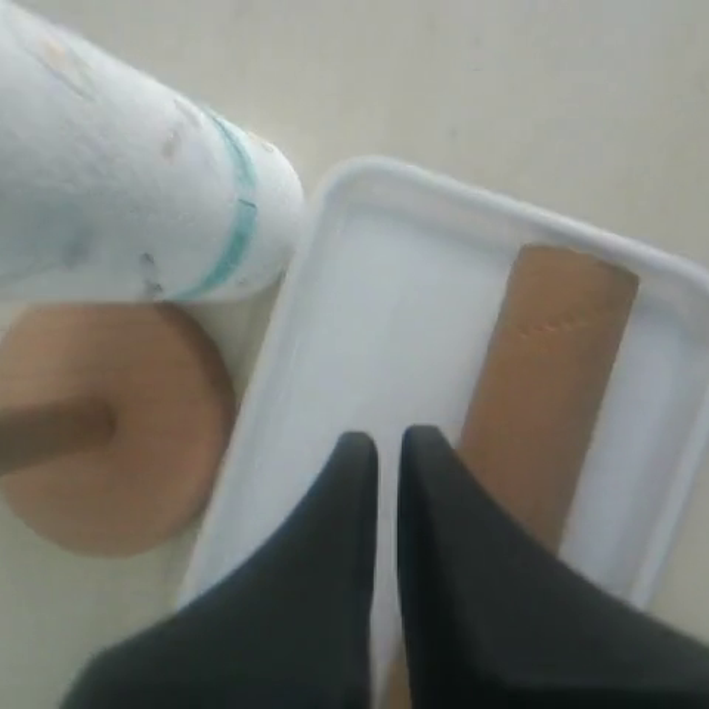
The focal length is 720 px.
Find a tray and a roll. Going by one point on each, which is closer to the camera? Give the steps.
Tray: pixel (384, 313), depth ~ 34.0 cm
Roll: pixel (76, 180), depth ~ 18.4 cm
Comparison: 18.4 < 34.0
Answer: roll
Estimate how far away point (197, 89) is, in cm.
36.1
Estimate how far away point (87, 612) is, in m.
0.376
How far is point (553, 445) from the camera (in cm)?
26.6
